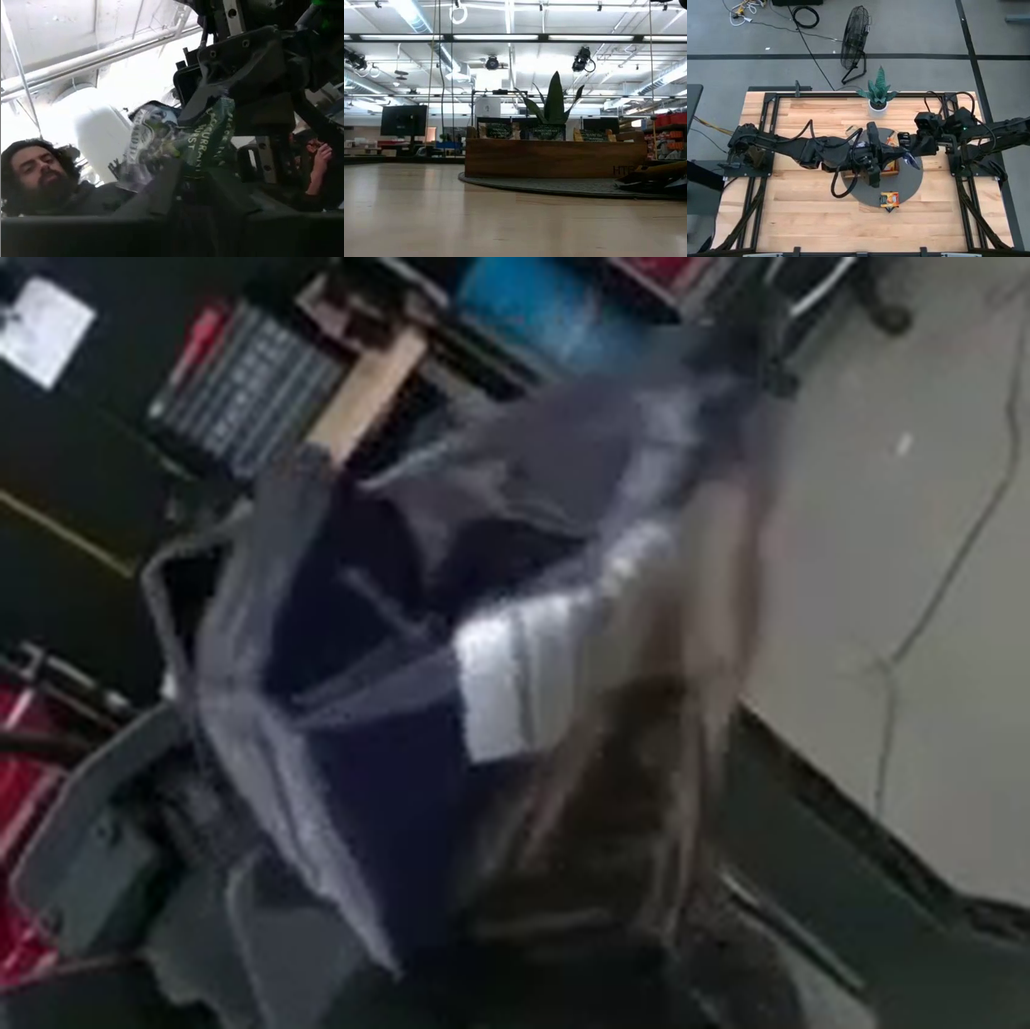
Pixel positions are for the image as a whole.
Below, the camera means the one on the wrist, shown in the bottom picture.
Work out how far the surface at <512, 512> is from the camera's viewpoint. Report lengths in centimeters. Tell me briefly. The depth of the surface at <512, 512> is 10.5 centimeters.
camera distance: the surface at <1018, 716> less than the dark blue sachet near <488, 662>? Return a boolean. false
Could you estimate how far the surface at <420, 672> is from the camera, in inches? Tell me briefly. The depth of the surface at <420, 672> is 3.8 inches.
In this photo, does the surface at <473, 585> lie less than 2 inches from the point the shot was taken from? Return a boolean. false
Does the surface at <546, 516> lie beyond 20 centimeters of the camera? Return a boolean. false
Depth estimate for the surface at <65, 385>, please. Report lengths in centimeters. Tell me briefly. The surface at <65, 385> lies at roughly 451.8 centimeters from the camera.
